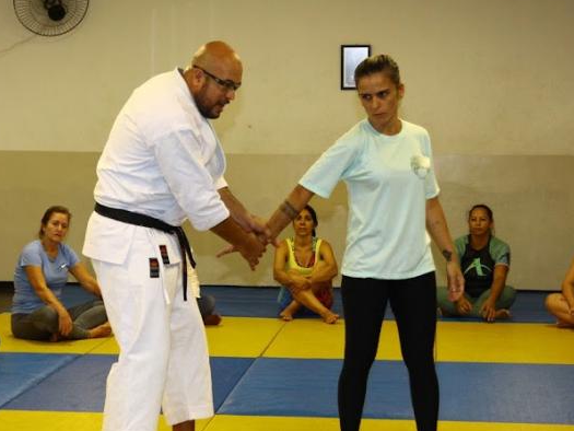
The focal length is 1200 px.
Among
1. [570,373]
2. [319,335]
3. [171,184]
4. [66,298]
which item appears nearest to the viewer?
[171,184]

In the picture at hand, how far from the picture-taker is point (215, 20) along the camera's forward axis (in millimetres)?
10514

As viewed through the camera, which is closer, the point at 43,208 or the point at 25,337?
the point at 25,337

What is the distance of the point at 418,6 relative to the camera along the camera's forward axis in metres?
10.4

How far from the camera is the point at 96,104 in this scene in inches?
418

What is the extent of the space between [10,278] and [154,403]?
661cm

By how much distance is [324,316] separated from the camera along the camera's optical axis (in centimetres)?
865

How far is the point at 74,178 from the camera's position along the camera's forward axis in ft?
35.0

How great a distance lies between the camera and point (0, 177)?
1069cm

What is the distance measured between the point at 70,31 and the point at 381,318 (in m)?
6.66

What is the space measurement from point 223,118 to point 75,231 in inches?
65.1

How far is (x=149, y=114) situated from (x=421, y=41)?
6.38 metres

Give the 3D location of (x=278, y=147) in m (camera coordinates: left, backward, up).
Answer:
(0.08, -10.57, 0.60)

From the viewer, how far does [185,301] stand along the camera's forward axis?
15.1ft

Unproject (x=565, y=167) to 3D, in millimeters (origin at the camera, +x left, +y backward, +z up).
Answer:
(-2391, -10376, 408)

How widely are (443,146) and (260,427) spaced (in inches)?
214

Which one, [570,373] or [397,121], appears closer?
[397,121]

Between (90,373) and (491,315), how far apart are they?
3.31 m

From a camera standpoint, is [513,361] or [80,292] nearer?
[513,361]

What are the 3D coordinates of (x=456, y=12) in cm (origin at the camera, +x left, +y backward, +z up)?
(-146, -1038, 174)

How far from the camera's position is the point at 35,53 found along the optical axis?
10605 mm

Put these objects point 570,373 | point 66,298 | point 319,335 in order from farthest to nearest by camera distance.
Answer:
point 66,298, point 319,335, point 570,373

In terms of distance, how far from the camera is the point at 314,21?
10450mm
